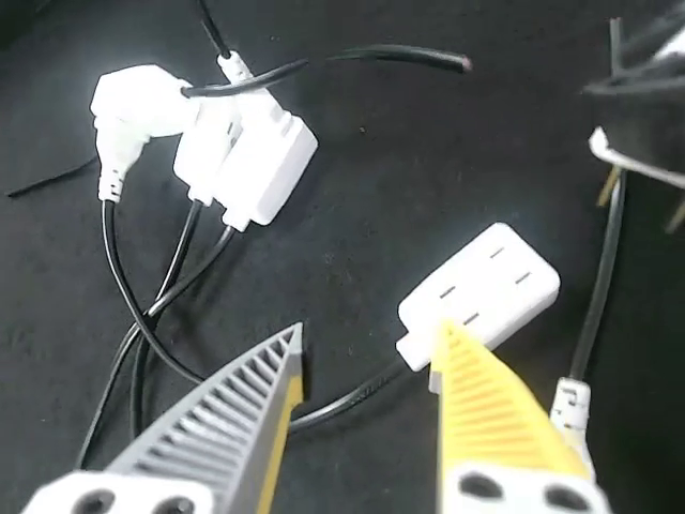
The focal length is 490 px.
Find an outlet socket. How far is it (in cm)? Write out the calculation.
Location: (482, 288)
Opposite edges: (403, 358), (536, 252)
Apparent span = √((536 - 403)² + (358 - 252)²) = 170 px
Actual span ≈ 5.8 cm
Distance = focal length × actual span / apparent span = 490 × 5.8 / 170 = 16.7 cm
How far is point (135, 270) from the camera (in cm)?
24.8
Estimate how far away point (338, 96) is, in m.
0.240
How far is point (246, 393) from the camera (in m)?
0.097
